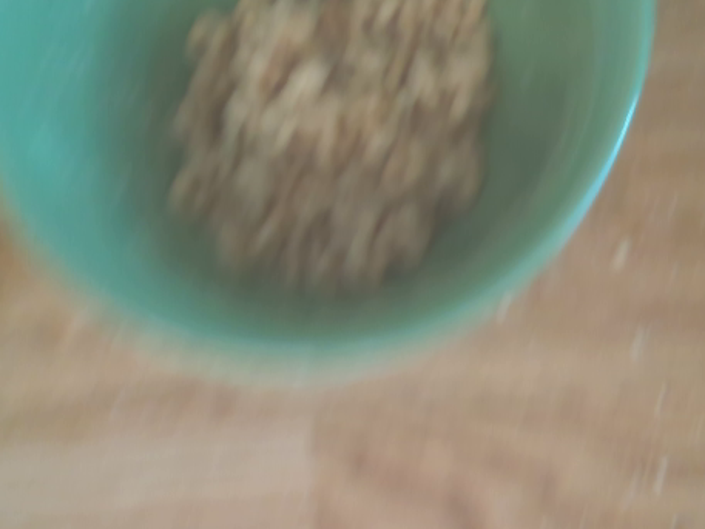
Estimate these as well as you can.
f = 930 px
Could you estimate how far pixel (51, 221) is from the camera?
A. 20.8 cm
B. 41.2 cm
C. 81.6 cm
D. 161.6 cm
A. 20.8 cm
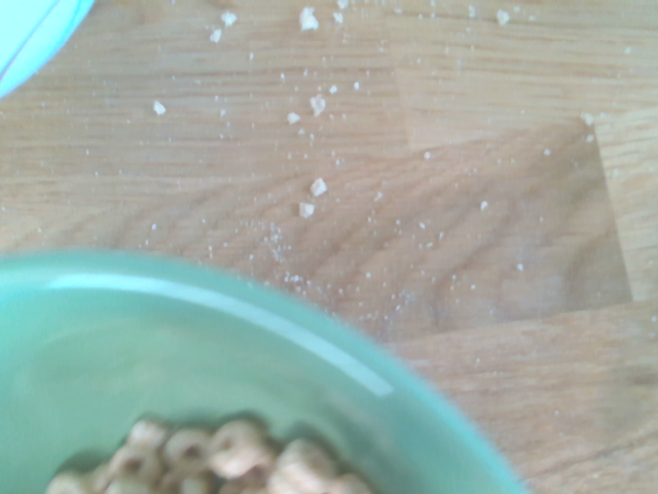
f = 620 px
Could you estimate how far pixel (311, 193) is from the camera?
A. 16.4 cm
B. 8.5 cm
A. 16.4 cm
